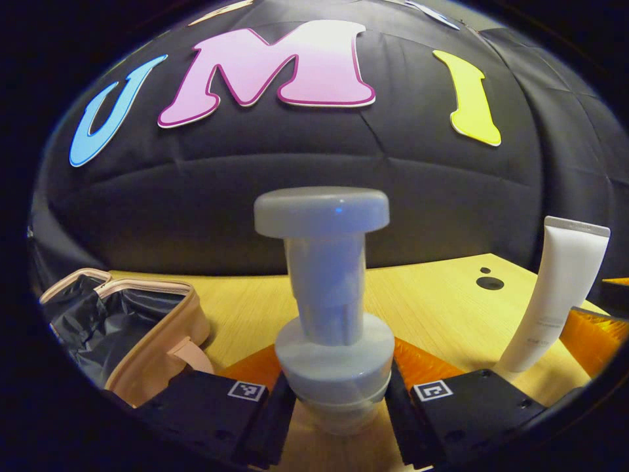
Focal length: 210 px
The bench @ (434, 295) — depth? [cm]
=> About 28.7 centimeters.
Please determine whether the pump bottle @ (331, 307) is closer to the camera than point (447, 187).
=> Yes.
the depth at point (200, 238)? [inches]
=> About 14.0 inches.
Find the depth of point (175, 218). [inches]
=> About 13.0 inches.
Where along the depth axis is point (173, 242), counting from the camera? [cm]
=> About 35.8 centimeters.
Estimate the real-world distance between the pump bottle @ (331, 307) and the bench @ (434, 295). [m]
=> About 0.298 meters.
